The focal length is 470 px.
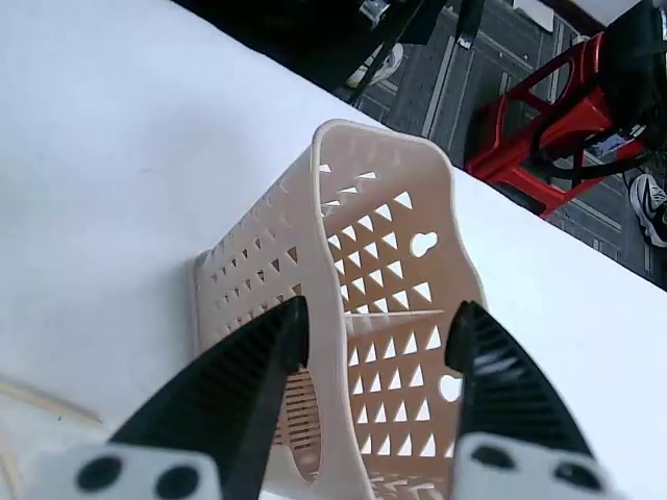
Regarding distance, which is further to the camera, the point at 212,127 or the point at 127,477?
the point at 212,127

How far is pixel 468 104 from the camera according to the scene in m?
1.57

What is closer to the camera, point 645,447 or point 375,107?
point 645,447

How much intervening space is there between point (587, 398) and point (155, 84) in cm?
42.6

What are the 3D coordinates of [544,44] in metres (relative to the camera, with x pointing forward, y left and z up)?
(1.831, -0.836, 0.766)

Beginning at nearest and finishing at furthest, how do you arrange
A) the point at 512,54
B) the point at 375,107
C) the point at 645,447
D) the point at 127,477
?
1. the point at 127,477
2. the point at 645,447
3. the point at 375,107
4. the point at 512,54

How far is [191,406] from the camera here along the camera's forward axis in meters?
0.09

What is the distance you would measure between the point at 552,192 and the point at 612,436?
3.785ft

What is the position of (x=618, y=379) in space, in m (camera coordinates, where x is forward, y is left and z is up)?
(0.416, -0.255, -0.120)

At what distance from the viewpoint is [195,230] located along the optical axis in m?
0.33

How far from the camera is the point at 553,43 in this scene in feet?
6.10

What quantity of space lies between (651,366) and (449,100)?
49.15 inches

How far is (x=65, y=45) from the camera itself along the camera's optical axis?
1.108 feet

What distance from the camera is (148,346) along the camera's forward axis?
29.0 centimetres

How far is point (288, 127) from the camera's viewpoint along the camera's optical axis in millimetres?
379

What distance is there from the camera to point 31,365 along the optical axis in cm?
26.2

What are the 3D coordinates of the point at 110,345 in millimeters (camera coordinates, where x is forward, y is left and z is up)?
(282, 128, -61)

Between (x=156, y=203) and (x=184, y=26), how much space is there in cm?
15.2

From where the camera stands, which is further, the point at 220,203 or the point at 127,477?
the point at 220,203

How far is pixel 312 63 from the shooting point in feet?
2.13

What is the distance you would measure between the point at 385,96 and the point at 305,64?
2.755 ft

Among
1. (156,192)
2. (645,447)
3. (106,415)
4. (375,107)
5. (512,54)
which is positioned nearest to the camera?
(106,415)

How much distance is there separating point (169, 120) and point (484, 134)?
1.33m
